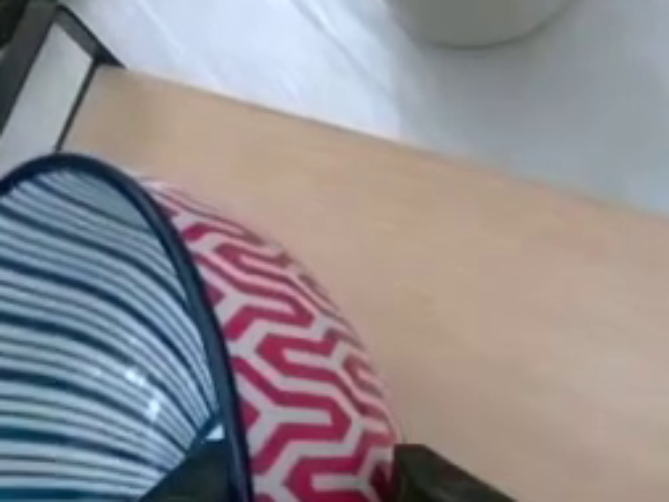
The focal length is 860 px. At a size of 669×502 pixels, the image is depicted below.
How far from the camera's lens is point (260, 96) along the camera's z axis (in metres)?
0.439

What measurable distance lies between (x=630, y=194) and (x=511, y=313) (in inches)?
7.06

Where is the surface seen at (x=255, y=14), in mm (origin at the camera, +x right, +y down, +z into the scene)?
(-43, -122, 456)

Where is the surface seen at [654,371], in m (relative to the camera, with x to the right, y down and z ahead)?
(0.072, 0.028, 0.203)

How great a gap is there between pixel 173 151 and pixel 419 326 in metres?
0.093

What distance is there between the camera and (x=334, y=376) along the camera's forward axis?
11.0 centimetres

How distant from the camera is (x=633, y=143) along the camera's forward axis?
14.93 inches

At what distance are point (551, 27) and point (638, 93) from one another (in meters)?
0.050

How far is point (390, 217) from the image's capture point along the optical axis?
0.233 metres

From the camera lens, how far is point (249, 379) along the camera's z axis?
10.0cm

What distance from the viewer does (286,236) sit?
0.241 meters

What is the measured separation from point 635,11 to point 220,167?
0.230 metres

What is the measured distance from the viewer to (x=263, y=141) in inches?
9.88

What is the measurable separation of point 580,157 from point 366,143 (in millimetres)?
172

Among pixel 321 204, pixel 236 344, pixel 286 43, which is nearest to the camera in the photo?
pixel 236 344

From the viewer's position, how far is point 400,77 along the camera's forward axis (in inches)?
16.54

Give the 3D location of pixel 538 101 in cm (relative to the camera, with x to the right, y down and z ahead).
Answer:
(8.7, -6.4, 39.8)

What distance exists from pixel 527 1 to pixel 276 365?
31.3cm

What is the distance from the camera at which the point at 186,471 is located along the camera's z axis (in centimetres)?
9.2

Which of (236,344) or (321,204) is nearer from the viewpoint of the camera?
(236,344)

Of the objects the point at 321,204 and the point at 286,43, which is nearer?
the point at 321,204

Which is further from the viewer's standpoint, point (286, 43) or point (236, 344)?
point (286, 43)

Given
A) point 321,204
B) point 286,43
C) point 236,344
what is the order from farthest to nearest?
point 286,43
point 321,204
point 236,344
